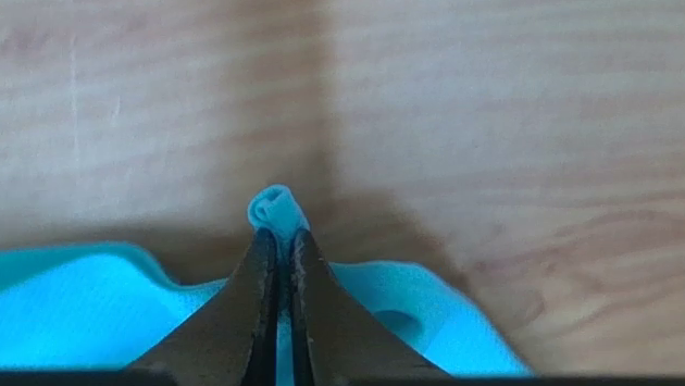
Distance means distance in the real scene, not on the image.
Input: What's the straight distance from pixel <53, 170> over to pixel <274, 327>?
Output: 8 centimetres.
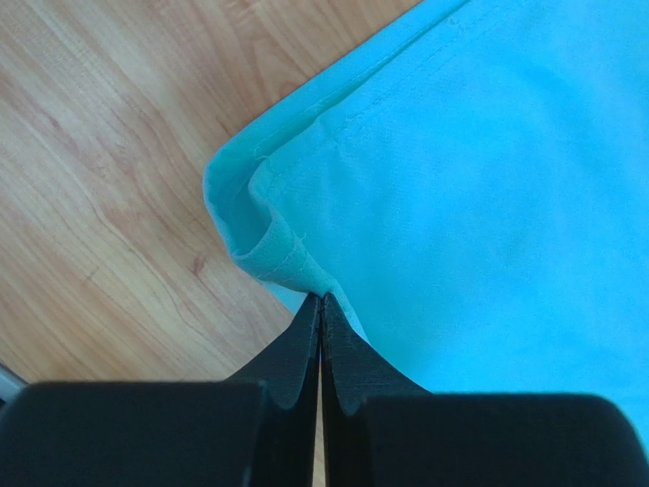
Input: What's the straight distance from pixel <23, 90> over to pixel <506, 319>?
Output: 25 centimetres.
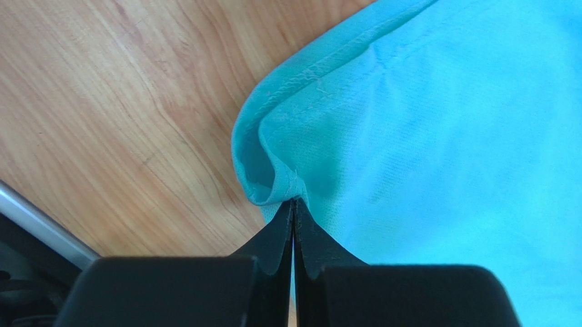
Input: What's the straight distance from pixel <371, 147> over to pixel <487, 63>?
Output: 7 centimetres.
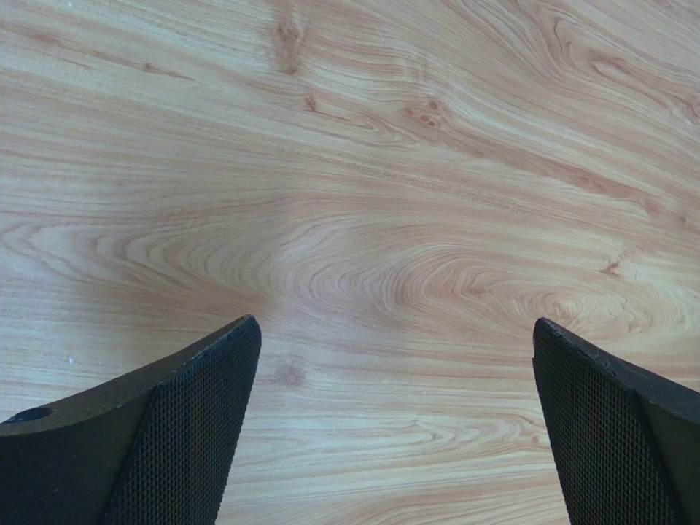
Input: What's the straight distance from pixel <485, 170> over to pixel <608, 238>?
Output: 13 centimetres.
